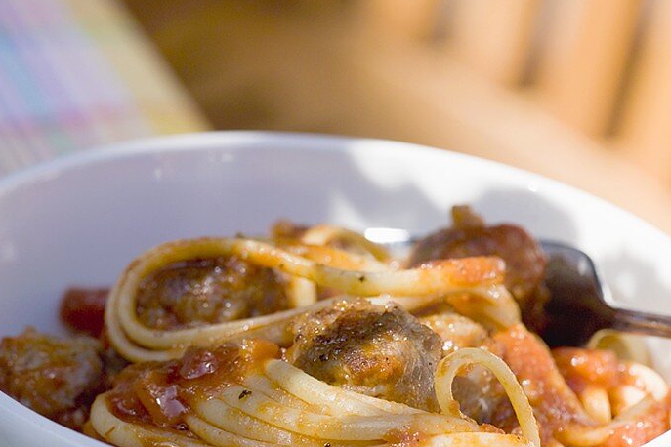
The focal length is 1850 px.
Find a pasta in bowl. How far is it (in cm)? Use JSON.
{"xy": [343, 366], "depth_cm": 34.7}
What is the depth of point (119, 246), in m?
0.440
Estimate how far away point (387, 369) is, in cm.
34.3
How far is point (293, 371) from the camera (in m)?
0.349
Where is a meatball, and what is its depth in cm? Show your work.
Pixel: (369, 351)
Edge pixels: (293, 330), (435, 370)
Apparent size = sqrt((435 - 293)^2 + (370 - 330)^2) = 148 px
Physical size: about 2.8 cm
Depth = focal length * physical size / apparent size = 1850 * 2.8 / 148 = 35.0 cm
